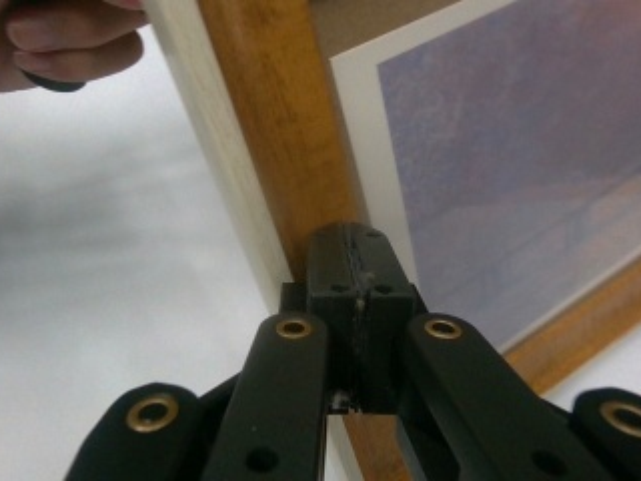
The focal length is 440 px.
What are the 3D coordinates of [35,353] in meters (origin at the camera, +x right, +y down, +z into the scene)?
(-0.144, 0.057, 0.212)

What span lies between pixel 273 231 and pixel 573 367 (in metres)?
0.173

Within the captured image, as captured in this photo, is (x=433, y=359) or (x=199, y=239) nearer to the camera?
(x=433, y=359)

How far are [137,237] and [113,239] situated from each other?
0.015 metres

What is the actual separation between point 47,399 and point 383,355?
0.625 ft

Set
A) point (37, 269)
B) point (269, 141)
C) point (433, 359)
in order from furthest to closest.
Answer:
point (37, 269), point (269, 141), point (433, 359)

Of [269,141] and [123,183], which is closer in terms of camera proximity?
[269,141]

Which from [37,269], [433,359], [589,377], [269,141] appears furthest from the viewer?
[37,269]

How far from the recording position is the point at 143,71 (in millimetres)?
366

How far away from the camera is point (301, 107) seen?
0.092m

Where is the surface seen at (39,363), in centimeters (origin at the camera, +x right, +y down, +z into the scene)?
(-14.0, 6.1, 20.9)

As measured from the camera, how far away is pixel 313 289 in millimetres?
81

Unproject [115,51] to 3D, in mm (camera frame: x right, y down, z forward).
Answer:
(-84, -78, 174)

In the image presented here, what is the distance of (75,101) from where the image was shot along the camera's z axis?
34.1 centimetres

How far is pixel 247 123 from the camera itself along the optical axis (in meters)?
0.088

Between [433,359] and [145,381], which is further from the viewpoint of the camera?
[145,381]

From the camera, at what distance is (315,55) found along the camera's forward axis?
0.294 ft

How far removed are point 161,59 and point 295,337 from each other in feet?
1.242

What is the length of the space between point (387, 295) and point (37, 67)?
17.0 cm

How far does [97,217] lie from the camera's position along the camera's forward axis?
0.871 feet

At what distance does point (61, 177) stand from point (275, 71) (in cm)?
26.3

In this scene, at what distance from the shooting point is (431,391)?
63 mm

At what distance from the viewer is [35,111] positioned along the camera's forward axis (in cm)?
33.6
